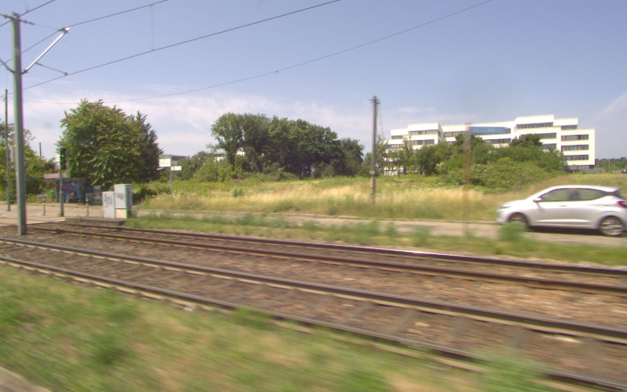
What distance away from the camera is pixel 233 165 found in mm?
70361

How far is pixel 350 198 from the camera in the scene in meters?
20.7

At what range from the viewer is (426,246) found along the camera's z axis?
1012 centimetres

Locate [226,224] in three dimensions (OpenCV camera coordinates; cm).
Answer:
(-313, 97, 1436)

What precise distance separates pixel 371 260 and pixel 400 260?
62 centimetres

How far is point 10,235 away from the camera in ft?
44.0

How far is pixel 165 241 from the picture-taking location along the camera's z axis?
11367 millimetres

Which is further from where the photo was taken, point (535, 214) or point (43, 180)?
point (43, 180)

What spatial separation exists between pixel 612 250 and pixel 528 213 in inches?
182

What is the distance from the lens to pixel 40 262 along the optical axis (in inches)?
318

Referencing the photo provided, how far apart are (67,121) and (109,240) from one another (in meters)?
24.8

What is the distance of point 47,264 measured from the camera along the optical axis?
7.97 meters

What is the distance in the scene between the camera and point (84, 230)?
44.2 feet

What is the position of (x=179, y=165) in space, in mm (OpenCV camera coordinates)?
(-8826, -1894, 26285)

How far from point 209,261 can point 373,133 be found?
13466mm

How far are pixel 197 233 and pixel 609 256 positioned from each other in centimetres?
1132

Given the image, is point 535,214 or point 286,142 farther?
point 286,142

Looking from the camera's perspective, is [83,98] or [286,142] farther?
[286,142]

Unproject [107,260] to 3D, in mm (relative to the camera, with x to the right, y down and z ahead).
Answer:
(-4755, 1426, 9143)

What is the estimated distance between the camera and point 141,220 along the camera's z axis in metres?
16.1

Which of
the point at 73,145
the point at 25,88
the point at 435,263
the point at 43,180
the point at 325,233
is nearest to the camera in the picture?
the point at 435,263

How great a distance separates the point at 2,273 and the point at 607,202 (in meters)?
15.0

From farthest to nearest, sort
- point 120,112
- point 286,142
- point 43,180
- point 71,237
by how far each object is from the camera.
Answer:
point 286,142
point 43,180
point 120,112
point 71,237
